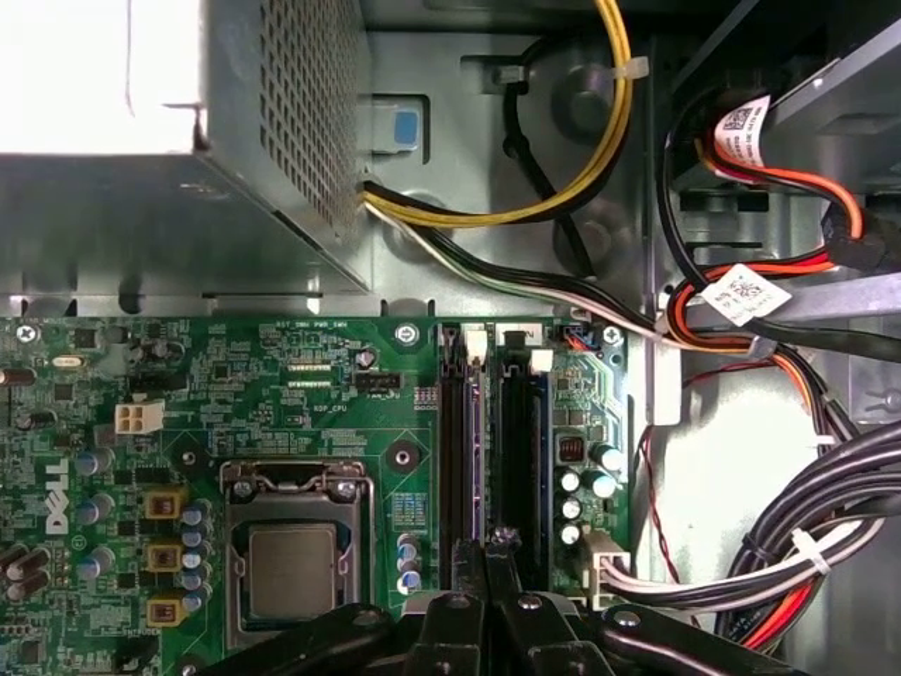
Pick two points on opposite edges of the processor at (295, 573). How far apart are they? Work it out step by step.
Physical span ≈ 3.0 cm
Opposite edges: (248, 573), (335, 573)
Span in the image = 335 − 248 = 87 px
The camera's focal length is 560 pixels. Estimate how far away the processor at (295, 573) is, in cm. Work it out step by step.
Distance = focal length × physical span / span in the image = 560 × 3.0 / 87 = 19.3 cm
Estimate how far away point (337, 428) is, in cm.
19.7
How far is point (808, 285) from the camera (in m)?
0.133
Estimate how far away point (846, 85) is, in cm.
12.1
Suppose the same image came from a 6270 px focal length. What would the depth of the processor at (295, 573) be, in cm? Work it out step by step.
Distance = focal length × physical span / span in the image = 6270 × 3.0 / 87 = 216.2 cm
